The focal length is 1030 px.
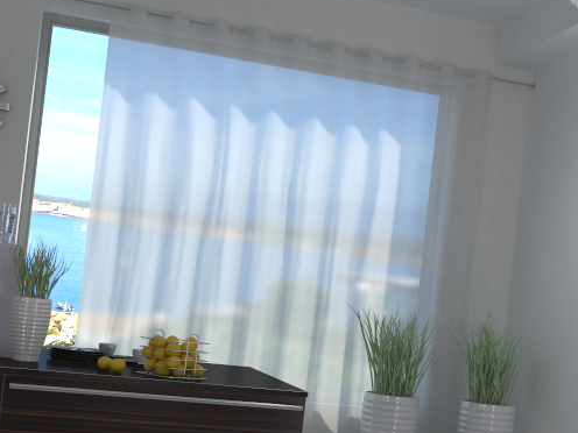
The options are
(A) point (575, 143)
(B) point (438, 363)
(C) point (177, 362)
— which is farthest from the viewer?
(B) point (438, 363)

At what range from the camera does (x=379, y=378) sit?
274 inches

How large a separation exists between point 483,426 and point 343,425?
1.06m

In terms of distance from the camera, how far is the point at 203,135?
24.2 feet

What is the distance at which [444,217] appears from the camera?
774 centimetres

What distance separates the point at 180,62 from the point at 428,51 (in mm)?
1868

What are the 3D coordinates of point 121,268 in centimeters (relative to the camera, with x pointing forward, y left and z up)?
(718, 113, -36)

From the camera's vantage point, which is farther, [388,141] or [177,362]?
[388,141]

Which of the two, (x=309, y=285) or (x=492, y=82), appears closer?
(x=309, y=285)

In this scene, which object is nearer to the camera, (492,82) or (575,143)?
(575,143)

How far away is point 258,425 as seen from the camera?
3872 mm

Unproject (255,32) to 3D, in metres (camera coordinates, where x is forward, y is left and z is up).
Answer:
(7.46, 0.22, 1.29)

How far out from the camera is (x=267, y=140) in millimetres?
7483

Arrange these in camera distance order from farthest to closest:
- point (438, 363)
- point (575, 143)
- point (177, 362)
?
1. point (438, 363)
2. point (575, 143)
3. point (177, 362)

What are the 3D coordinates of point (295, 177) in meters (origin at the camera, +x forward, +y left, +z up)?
(7.49, -0.05, 0.28)

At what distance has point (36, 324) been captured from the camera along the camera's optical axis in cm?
403

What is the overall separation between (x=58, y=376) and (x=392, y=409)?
3520 mm

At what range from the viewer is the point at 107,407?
3.76 meters

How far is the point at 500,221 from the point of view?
7.87m

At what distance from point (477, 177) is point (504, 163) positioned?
306 millimetres

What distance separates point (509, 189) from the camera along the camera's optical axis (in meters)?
7.91

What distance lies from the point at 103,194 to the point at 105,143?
35 centimetres

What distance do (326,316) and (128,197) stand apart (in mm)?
1624
